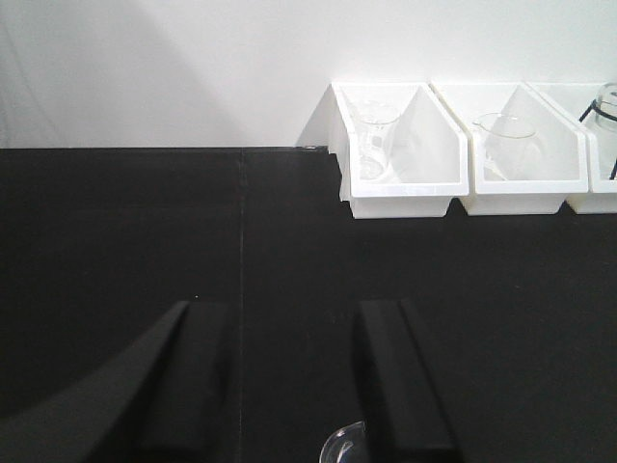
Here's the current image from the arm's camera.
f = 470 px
Q1. Checking: how far is the point at (433, 95) from my camera right now, in cm? Answer in JSON.
A1. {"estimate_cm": 71.0}

Q2. how about the point at (481, 157), is it farther than 90 cm from the camera
Answer in JSON.
A2. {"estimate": false}

Q3. Depth of the point at (160, 180) from the viewer, in cm? Answer in JSON.
A3. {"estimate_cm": 69.6}

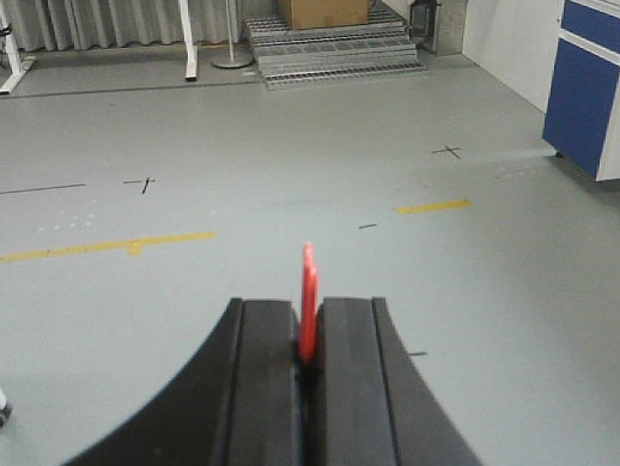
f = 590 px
Q4. Checking: how far is the point at (80, 123) from my camera right now, in cm? Answer in JSON.
A4. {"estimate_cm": 278.8}

Q5. how about the point at (86, 179), is it farther than 400 cm from the camera
Answer in JSON.
A5. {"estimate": false}

Q6. Depth of the point at (36, 103) from the viewer, in cm? Answer in JSON.
A6. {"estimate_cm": 302.2}

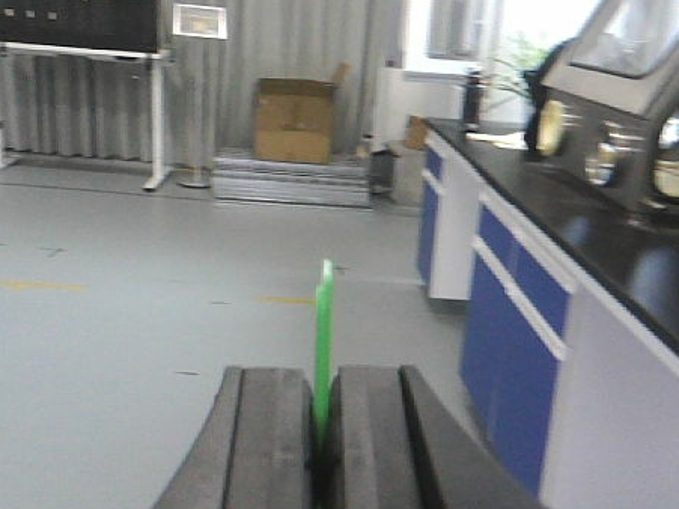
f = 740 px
Q7. Checking: how far is the point at (520, 283) from my camera right now, in cm? Answer in JSON.
A7. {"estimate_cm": 176.1}

Q8. how about the point at (238, 420), is it farther than 13 cm from the camera
Answer in JSON.
A8. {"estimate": false}

Q9. Depth of the point at (584, 426) from the viewer, in cm? Answer in JSON.
A9. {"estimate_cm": 154.2}

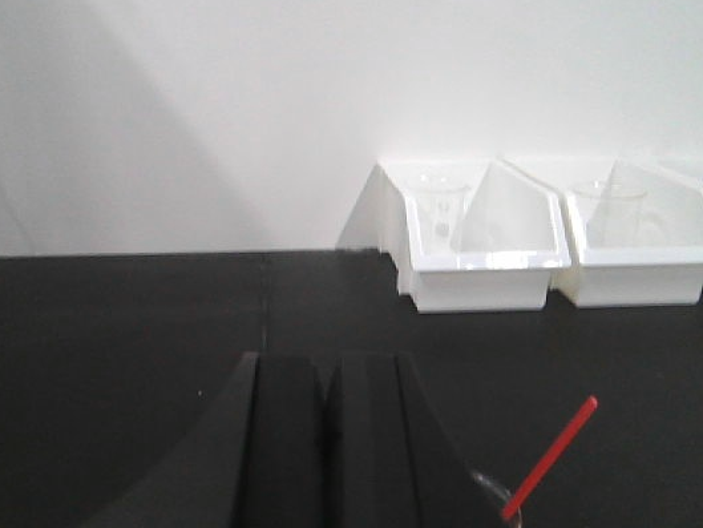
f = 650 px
Q10. Checking: how far is the point at (572, 160) from my camera right now, in cm? Answer in JSON.
A10. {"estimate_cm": 82.4}

Q11. how about the point at (261, 382), is it farther than 8 cm from the camera
Answer in JSON.
A11. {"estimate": true}

Q12. Depth of the point at (637, 265) from the viewer, in cm? Answer in JSON.
A12. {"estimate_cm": 63.0}

